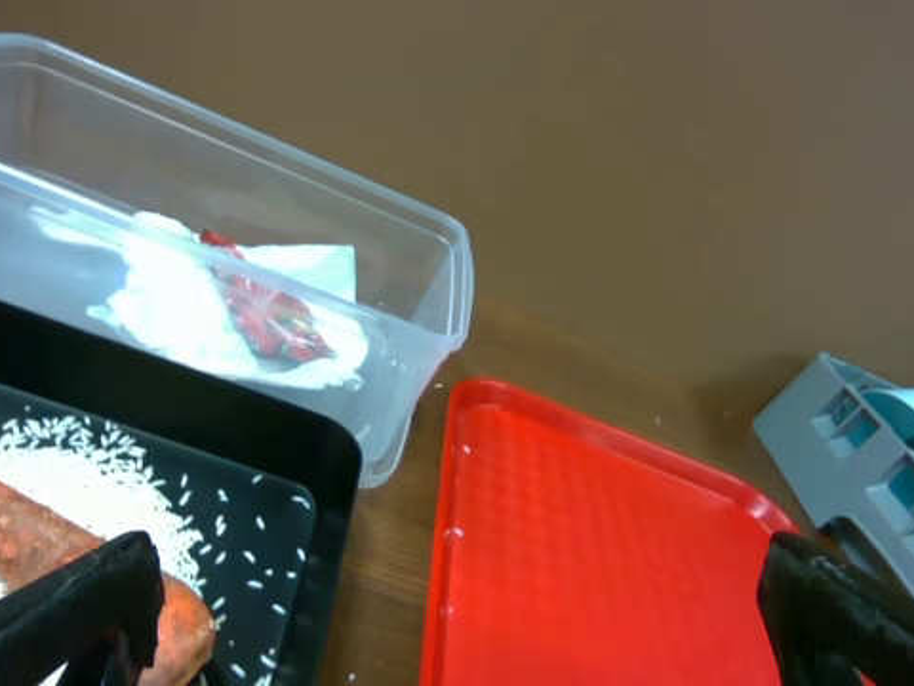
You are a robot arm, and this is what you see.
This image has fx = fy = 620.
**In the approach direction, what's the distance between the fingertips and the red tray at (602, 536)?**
roughly 230mm

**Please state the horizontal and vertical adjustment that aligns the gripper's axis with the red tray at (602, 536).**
88mm right / 211mm down

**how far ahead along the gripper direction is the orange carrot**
roughly 92mm

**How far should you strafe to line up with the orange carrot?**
158mm left

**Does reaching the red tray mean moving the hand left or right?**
right

